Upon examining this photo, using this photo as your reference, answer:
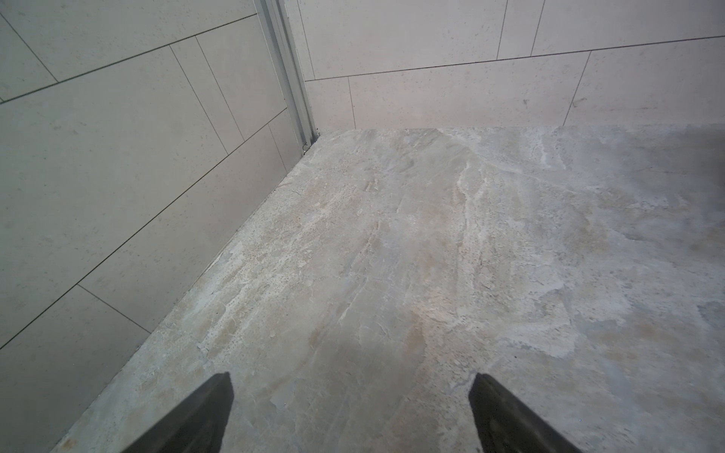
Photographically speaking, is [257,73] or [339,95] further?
[339,95]

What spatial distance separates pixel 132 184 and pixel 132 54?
0.369 ft

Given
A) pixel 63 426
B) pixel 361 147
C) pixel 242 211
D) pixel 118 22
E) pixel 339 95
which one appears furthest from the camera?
pixel 339 95

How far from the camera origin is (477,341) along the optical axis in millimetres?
172

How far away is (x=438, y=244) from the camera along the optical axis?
23.5cm

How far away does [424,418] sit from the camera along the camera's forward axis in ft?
0.49

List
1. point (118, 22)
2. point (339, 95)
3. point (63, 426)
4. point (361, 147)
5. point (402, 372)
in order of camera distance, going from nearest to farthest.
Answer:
point (402, 372) < point (63, 426) < point (118, 22) < point (361, 147) < point (339, 95)

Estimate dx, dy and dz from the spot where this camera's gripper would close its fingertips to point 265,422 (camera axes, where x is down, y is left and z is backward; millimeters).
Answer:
(59, 55, -71)

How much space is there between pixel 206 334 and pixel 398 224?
0.660ft

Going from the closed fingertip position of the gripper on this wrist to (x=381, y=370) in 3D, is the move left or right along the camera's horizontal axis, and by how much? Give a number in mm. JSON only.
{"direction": "right", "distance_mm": 22}

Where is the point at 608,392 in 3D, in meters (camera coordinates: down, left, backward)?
(0.079, -0.145, -0.141)

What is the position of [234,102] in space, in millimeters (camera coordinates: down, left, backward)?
(-172, 154, -336)

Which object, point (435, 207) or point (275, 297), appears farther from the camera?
point (435, 207)

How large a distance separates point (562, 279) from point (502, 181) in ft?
0.40

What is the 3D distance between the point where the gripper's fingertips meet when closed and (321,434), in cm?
8.6

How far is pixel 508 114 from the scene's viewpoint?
0.36 m

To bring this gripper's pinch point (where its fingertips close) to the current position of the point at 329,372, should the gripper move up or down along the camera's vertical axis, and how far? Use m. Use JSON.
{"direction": "down", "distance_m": 0.035}

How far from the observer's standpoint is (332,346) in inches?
7.48

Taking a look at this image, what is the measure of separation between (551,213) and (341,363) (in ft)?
0.74

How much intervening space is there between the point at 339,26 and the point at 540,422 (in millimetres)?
469

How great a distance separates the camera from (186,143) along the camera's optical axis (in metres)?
0.29

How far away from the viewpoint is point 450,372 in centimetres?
16.3

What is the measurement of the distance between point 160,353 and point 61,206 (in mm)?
137

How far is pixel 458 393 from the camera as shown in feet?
0.51

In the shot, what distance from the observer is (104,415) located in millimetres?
192

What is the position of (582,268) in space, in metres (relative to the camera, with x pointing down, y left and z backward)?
(0.019, -0.177, -0.193)

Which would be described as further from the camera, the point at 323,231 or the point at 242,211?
the point at 242,211
